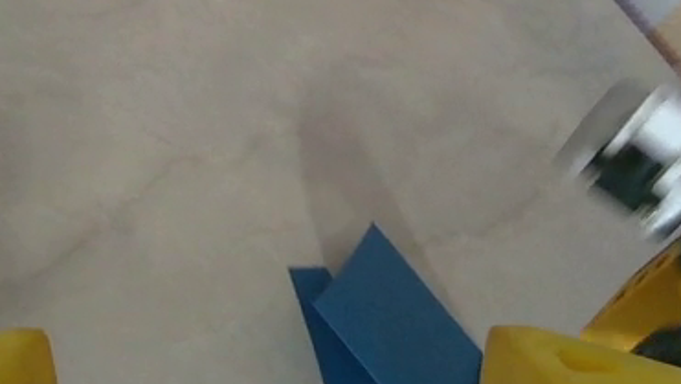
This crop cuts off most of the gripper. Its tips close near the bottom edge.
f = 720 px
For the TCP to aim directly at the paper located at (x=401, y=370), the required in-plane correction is 0.066 metres right and 0.196 metres down.
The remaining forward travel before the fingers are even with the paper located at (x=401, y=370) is 0.182 metres.
